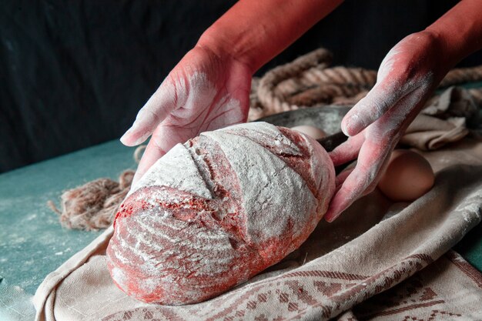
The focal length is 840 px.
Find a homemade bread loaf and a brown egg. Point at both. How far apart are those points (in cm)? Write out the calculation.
Homemade bread loaf: at (218, 212), depth ≈ 68.4 cm
Brown egg: at (406, 176), depth ≈ 81.7 cm
Gap in the image plane ≈ 18.2 cm
Depth gap = 81.7 − 68.4 = 13.3 cm
Total distance = √(gap in the image plane² + depth gap²) = √(18.2² + 13.3²) = 22.5 cm
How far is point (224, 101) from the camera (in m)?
0.864
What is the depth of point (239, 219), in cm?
68.6
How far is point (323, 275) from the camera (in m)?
0.683
